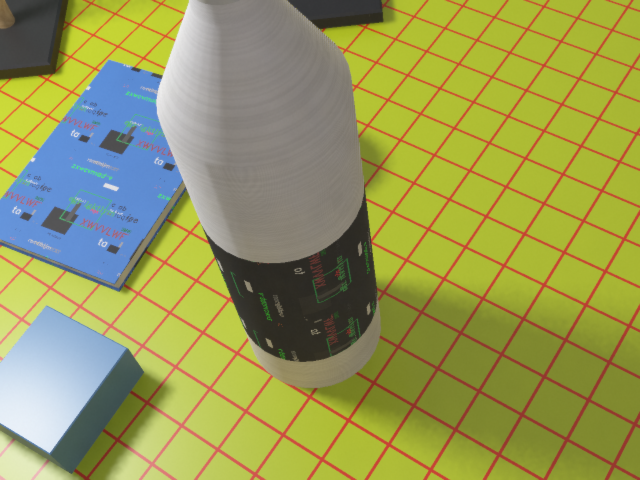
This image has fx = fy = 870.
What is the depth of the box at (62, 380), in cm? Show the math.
Real span ≈ 8.0 cm
Edges: (19, 441), (97, 332)
Span in pixels = √((97 − 19)² + (441 − 332)²) = 134 px
Distance from the camera = focal length × real span / span in pixels = 870 × 8.0 / 134 = 51.9 cm
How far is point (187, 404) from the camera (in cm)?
56.4
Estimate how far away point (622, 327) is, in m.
0.558
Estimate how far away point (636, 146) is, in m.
0.633
